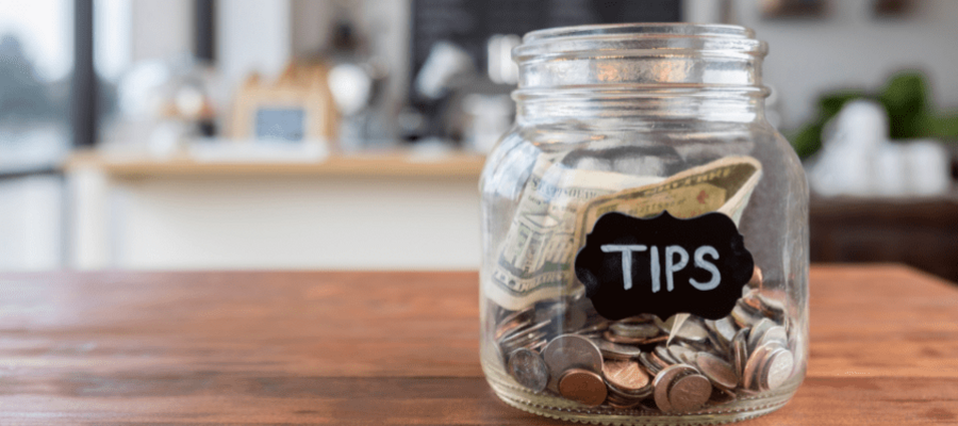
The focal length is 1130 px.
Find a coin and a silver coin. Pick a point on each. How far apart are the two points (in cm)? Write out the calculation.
Coin: pixel (631, 340), depth ≈ 40.7 cm
Silver coin: pixel (571, 357), depth ≈ 41.2 cm
Offset in the image plane ≈ 2.3 cm
Depth offset = 41.2 − 40.7 = 0.5 cm
Total distance = √(offset in the image plane² + depth offset²) = √(2.3² + 0.5²) = 2.4 cm
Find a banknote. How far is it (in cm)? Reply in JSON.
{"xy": [587, 201], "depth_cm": 41.4}
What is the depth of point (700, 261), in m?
0.41
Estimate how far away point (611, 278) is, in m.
0.41
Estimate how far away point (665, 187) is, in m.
0.41
